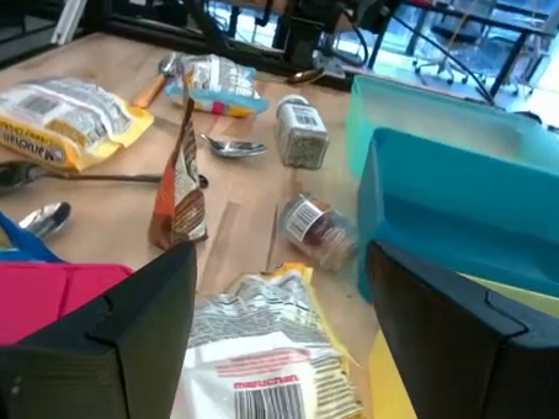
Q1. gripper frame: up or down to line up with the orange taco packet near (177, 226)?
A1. Down.

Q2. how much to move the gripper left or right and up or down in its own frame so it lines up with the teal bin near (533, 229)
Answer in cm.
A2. 28.1 cm right, 12.2 cm down.

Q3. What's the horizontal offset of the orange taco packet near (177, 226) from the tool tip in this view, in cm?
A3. 6.1 cm left.

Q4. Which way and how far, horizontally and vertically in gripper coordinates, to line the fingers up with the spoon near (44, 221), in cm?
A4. 15.2 cm left, 5.7 cm down.

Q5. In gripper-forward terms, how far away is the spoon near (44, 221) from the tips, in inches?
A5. 6.0 in.

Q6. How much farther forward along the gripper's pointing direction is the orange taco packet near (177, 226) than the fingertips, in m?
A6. 0.152 m.

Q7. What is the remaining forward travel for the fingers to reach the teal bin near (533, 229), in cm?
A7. 27.8 cm.

